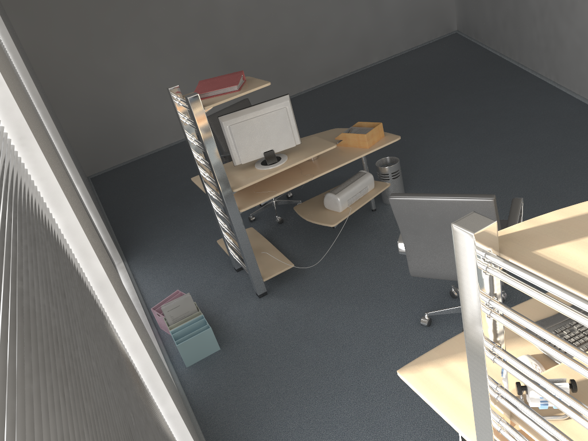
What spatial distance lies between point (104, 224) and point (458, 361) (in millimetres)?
3637

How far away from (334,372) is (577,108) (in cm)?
410

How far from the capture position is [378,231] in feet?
13.8

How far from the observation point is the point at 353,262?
3.91 metres

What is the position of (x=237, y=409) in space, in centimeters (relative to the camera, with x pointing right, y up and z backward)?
(-33, -109, -294)

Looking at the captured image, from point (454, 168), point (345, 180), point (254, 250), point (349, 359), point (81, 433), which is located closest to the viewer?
point (81, 433)

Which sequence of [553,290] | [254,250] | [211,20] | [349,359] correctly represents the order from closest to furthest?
1. [553,290]
2. [349,359]
3. [254,250]
4. [211,20]

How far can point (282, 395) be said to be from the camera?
116 inches

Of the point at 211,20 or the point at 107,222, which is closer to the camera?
the point at 107,222

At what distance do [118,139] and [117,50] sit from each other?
48.7 inches

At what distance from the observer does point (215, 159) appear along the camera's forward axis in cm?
328

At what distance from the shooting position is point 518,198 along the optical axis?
8.68 ft

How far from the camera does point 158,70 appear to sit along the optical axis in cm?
731

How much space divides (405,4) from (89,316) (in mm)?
8744

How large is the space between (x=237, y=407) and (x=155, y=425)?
1.32 meters

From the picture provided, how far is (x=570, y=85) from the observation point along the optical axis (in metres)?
5.64

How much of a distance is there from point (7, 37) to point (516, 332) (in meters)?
4.05

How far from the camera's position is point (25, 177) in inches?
58.4

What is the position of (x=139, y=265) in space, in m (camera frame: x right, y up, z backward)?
(-1.44, -0.42, -4.72)

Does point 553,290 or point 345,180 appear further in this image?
point 345,180

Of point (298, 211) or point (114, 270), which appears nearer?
point (114, 270)

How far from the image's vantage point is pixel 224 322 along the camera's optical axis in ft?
12.0

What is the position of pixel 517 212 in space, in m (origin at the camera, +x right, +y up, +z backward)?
(1.13, 0.04, -2.58)
